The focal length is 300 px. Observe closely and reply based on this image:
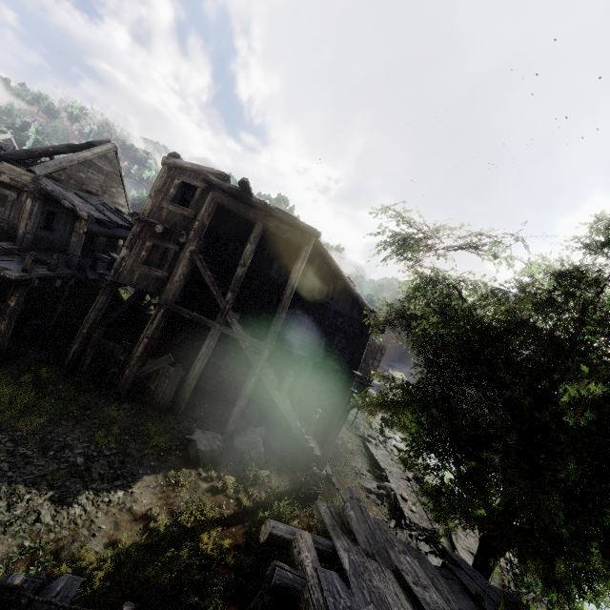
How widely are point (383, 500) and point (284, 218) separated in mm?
14550

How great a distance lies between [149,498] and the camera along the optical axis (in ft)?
30.9

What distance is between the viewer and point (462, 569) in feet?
18.9

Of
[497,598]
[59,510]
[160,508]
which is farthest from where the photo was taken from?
[160,508]

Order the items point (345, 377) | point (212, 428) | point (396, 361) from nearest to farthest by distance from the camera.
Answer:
point (212, 428) < point (345, 377) < point (396, 361)

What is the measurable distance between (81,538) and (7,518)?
5.72ft

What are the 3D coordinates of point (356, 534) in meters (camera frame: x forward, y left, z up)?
(4.93, -0.84, -3.71)

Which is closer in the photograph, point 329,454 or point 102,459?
point 102,459

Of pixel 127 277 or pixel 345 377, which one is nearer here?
pixel 127 277

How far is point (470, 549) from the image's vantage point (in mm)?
14523

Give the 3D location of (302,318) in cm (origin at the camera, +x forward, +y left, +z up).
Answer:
(1598, 12, -72)

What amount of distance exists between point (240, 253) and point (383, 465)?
15175mm

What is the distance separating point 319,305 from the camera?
16.1 metres

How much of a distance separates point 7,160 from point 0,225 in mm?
4307

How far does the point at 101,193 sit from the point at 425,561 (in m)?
21.2

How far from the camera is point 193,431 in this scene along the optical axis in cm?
1267

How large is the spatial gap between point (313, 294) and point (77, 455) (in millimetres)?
11087

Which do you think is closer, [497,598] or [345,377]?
[497,598]

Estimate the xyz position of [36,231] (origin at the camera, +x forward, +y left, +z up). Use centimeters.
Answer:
(1346, 1184, 326)

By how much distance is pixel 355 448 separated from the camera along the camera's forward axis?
19656 millimetres

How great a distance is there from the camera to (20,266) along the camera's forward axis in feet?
37.8

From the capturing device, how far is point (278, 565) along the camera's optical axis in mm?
3768

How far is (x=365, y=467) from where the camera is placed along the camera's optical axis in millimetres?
17984
